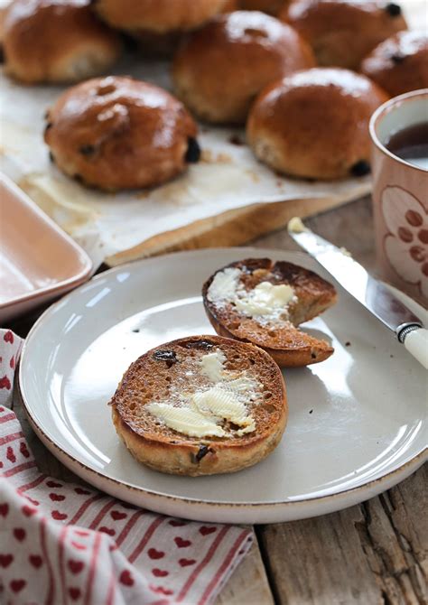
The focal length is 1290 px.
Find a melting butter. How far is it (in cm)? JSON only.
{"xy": [212, 403], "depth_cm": 59.8}
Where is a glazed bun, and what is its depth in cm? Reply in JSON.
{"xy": [120, 133], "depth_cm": 84.1}
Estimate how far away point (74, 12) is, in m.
0.957
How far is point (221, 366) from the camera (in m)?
0.625
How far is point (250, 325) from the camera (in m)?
0.666
